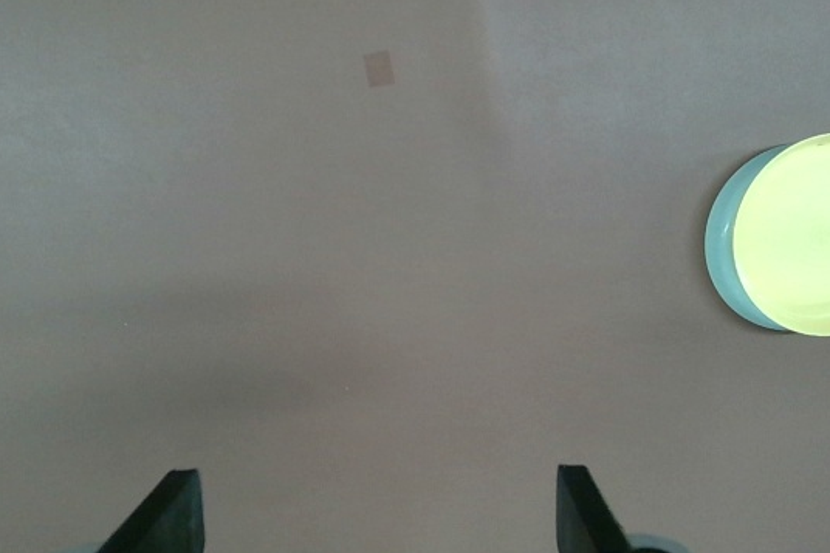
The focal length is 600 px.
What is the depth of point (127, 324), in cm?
57.7
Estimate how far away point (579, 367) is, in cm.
58.7
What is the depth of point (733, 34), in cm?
54.5
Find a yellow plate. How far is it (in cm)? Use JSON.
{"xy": [823, 222], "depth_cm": 55.6}
